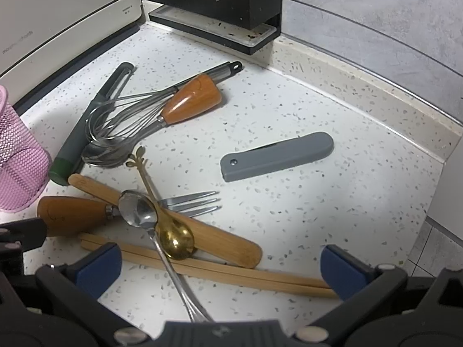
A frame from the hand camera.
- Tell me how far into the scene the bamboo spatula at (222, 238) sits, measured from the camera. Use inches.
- 8.7 inches.
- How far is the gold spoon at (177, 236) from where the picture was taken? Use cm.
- 21.9 centimetres.
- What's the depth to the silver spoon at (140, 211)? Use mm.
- 228 millimetres.
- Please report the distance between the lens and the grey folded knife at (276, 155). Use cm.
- 25.4 centimetres.
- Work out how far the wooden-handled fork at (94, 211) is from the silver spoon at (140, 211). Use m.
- 0.038 metres.
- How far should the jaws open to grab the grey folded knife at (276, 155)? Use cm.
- 2.5 centimetres.
